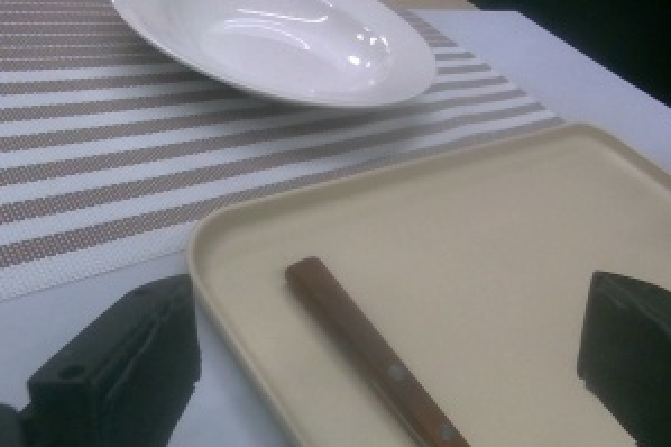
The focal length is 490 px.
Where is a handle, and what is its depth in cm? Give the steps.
Location: (313, 281)
Edge pixels: (364, 374), (394, 350)
Apparent span = sqrt((394 - 364)^2 + (374 - 350)^2) = 38 px
True span: about 1.5 cm
Depth = focal length * true span / apparent span = 490 * 1.5 / 38 = 19.3 cm
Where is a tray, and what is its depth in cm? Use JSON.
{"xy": [461, 239], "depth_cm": 26.5}
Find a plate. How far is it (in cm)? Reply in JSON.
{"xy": [319, 52], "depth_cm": 36.2}
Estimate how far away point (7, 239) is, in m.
0.188
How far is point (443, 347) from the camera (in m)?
0.211
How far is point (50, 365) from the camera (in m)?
0.064
